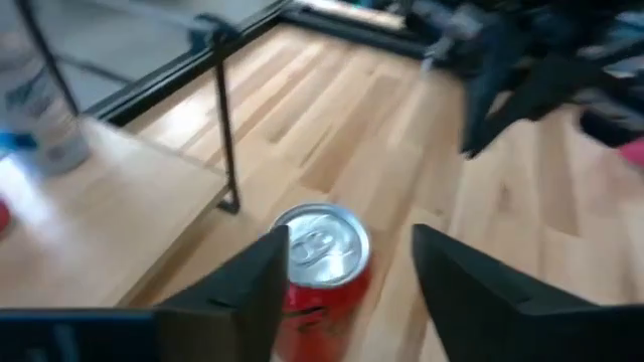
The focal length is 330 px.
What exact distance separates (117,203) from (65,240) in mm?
45

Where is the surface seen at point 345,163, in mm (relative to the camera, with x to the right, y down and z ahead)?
(26, -25, 398)

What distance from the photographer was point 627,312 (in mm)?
39

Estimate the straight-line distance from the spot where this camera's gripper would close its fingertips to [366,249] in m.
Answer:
0.06

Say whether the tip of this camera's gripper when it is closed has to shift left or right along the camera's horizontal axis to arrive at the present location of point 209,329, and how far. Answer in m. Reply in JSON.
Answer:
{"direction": "left", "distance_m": 0.027}

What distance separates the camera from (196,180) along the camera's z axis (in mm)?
298

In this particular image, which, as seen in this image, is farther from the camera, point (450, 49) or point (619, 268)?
point (450, 49)

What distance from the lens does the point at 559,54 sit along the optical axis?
193mm

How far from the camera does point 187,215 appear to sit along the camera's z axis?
0.893ft

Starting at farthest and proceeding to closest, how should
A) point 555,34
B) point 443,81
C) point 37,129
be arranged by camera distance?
point 443,81 > point 37,129 > point 555,34

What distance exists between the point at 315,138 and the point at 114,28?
9.700ft

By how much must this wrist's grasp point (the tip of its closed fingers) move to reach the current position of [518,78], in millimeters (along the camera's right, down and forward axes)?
(119, -89, 106)

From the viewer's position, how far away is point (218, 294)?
0.203ft

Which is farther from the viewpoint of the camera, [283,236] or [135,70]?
[135,70]

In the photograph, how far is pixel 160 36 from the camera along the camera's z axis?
8.357ft

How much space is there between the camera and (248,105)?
18.27 inches

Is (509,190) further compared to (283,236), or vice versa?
(509,190)

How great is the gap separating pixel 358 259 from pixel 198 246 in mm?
195

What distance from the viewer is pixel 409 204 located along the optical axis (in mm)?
361

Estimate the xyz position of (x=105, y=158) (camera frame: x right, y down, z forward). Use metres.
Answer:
(-0.209, -0.024, 0.308)

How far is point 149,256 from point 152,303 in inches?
1.90

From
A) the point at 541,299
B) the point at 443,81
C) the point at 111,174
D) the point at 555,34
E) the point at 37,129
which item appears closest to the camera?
the point at 541,299

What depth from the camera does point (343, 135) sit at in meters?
0.43

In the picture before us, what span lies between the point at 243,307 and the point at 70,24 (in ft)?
11.25

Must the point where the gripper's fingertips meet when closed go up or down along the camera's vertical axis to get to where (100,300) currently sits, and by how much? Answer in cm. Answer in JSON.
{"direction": "down", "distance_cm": 6.0}

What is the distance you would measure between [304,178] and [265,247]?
0.29 meters

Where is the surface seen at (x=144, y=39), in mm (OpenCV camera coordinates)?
(-1383, -1110, 2483)
